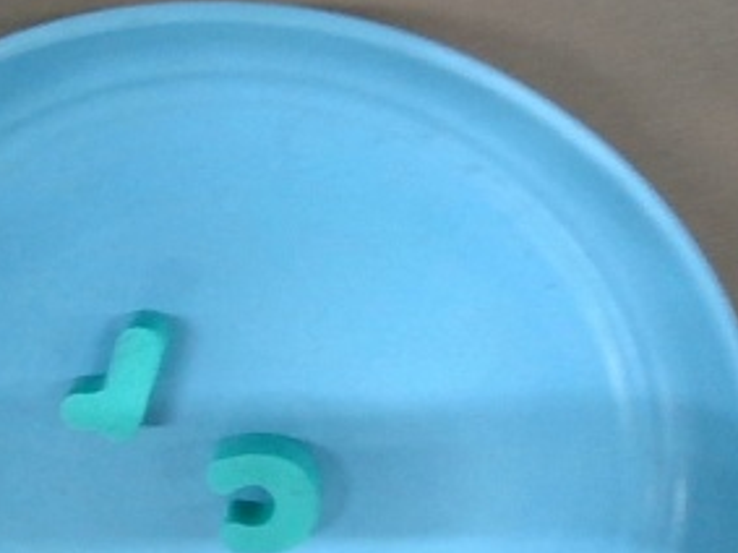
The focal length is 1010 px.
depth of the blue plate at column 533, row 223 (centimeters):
18.6
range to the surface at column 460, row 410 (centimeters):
20.3
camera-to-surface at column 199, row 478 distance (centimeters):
20.9
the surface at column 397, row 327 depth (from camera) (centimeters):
19.7
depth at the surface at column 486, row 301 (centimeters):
19.4
